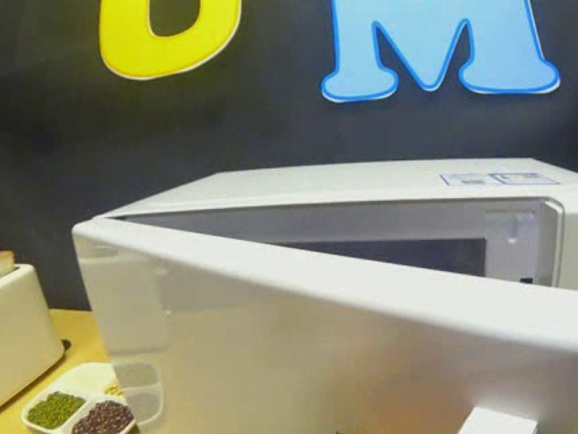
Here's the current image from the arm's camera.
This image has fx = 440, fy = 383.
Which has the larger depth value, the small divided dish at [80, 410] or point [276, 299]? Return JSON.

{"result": "small divided dish at [80, 410]"}

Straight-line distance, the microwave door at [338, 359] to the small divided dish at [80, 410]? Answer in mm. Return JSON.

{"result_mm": 410}

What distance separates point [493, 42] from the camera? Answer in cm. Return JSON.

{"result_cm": 54.2}

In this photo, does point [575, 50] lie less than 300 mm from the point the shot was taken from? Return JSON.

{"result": false}

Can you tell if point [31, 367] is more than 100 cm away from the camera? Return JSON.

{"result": false}

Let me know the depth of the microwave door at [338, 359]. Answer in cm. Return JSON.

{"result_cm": 13.9}

